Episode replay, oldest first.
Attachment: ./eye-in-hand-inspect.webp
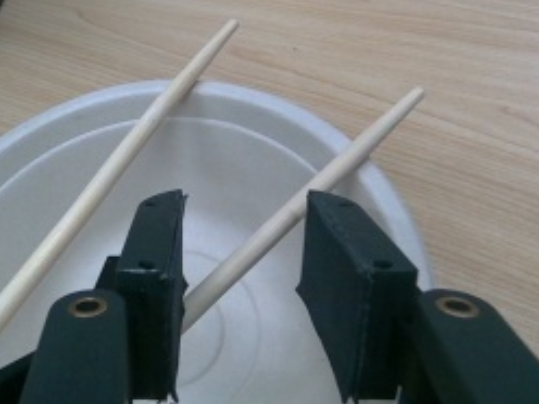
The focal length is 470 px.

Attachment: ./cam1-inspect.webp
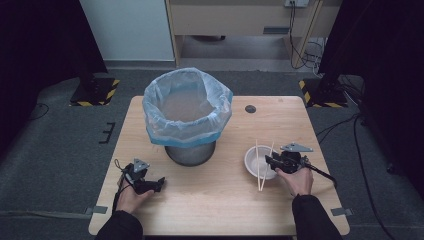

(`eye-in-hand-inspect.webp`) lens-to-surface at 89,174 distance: 0.15m
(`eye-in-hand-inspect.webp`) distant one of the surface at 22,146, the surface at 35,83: The surface at 35,83
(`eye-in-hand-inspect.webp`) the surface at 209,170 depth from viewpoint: 0.16m
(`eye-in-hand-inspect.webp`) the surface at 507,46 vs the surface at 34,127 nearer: The surface at 34,127
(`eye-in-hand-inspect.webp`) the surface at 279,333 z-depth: 0.15m
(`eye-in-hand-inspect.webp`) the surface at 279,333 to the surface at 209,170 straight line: 0.06m
